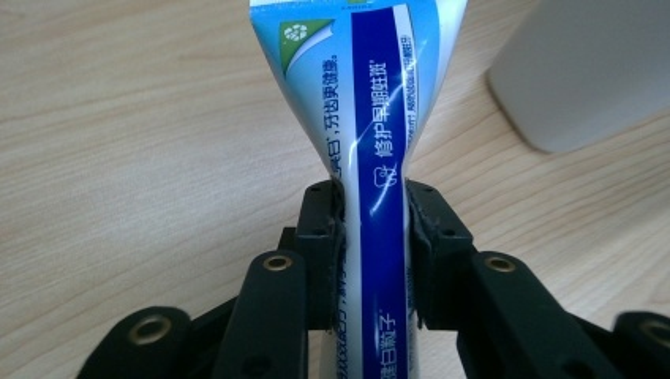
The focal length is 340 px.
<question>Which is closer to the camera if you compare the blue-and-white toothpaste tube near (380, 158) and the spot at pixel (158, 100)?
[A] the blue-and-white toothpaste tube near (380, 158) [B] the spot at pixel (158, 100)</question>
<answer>[A]</answer>
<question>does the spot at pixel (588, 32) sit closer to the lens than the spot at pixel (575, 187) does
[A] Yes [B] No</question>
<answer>[A]</answer>
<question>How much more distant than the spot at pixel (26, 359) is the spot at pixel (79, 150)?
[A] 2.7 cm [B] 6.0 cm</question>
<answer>[A]</answer>
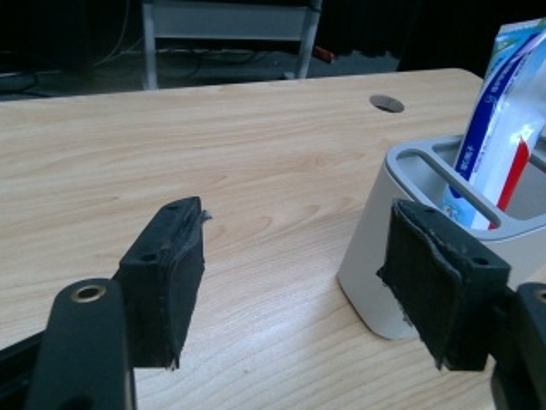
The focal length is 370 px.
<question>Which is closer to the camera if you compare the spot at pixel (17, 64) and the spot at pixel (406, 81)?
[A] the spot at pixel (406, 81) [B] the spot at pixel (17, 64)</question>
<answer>[A]</answer>
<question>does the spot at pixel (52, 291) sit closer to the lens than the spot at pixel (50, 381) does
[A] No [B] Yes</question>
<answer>[A]</answer>
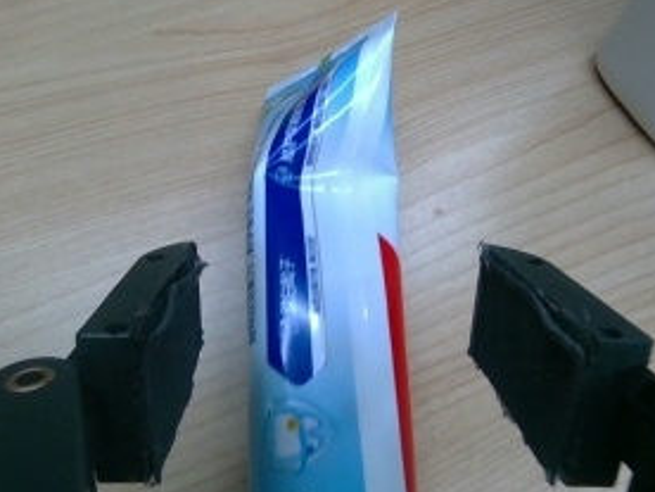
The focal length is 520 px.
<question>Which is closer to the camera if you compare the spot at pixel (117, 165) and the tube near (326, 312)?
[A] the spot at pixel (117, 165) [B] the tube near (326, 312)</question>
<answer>[B]</answer>
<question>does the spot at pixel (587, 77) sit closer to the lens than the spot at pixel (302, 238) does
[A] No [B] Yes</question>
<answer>[A]</answer>
